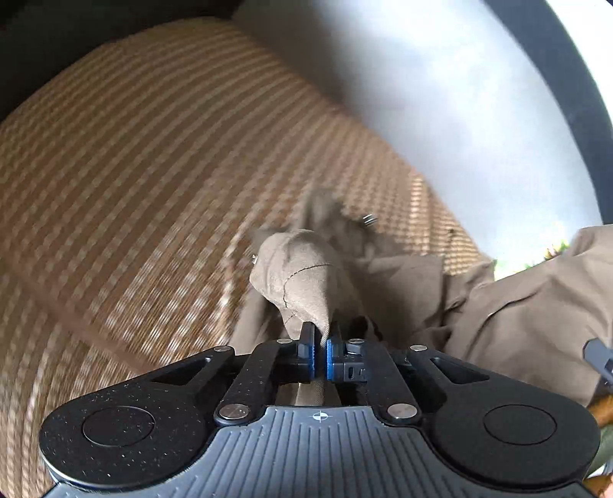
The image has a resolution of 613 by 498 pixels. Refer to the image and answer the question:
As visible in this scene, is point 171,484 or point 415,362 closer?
point 171,484

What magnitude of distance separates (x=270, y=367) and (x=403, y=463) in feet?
0.160

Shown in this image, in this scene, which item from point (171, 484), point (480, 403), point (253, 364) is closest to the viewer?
point (171, 484)

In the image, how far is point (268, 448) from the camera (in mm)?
48

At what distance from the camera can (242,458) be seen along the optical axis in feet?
0.148

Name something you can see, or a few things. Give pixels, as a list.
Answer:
- tan garment (303, 268)
- woven mat (134, 172)

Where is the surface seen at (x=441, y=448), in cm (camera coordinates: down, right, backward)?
(3.8, 2.6, -4.5)

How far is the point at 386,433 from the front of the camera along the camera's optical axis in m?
0.052

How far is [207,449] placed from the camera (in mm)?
46

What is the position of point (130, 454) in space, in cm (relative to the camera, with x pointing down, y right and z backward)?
(3.9, -3.7, -4.0)

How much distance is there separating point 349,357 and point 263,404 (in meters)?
0.048

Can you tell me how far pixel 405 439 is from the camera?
0.163 ft

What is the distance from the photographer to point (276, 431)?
5.3 cm

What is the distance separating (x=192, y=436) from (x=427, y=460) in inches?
1.92

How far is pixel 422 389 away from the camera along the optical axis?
0.241ft

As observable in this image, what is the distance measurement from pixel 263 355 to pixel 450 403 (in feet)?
0.194

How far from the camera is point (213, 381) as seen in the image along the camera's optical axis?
0.074 metres

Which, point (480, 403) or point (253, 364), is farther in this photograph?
point (253, 364)
